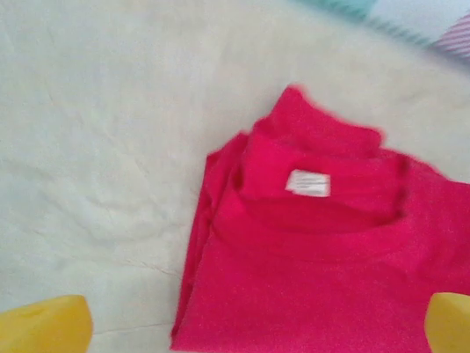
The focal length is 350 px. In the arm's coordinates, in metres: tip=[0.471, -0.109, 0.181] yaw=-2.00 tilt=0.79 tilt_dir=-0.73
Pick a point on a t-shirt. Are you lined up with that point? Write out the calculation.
T-shirt: pixel (339, 268)
Where the gripper would land if it went straight down: (196, 298)
Gap right in the image ≈ 0.095 m
Gap up in the image ≈ 0.018 m
Image right, in the arm's axes = (cos(yaw), sin(yaw)) = (cos(-2.00), sin(-2.00)) = (-0.416, -0.909)
Image up, in the arm's axes = (-sin(yaw), cos(yaw)) = (0.909, -0.416)
Move = gap right · image right + gap up · image up = 0.095 · (-0.416, -0.909) + 0.018 · (0.909, -0.416) = (-0.023, -0.094) m
Goal = tip + move = (0.471, -0.109) + (-0.023, -0.094) = (0.448, -0.203) m
Distance to move = √((-0.023)² + (-0.094)²) = 0.097 m
Lined up (within 0.02 m)? 0.097 ≥ 0.02, so no
